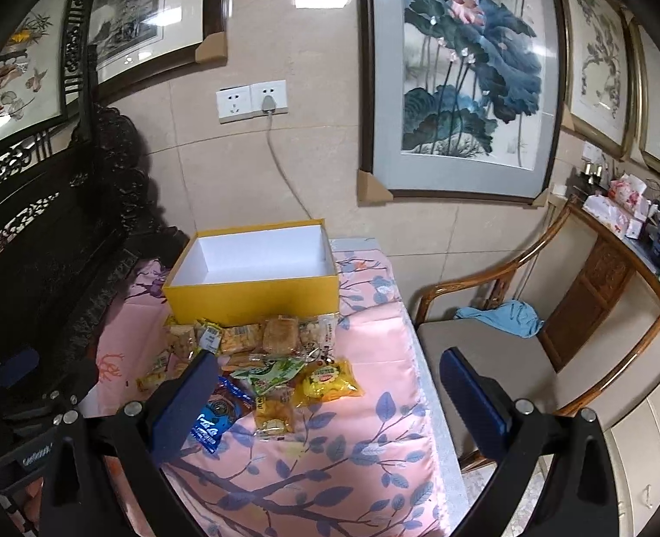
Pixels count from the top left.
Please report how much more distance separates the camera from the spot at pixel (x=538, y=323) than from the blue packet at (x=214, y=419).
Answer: Approx. 0.432 m.
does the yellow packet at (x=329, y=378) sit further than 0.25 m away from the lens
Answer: Yes.
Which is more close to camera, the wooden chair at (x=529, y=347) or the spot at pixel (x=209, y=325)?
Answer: The spot at pixel (x=209, y=325).
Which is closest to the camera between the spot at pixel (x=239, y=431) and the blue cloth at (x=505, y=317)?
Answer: The spot at pixel (x=239, y=431).
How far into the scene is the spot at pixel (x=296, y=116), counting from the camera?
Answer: Approx. 0.568 m.
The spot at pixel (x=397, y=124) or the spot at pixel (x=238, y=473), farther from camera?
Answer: The spot at pixel (x=397, y=124).
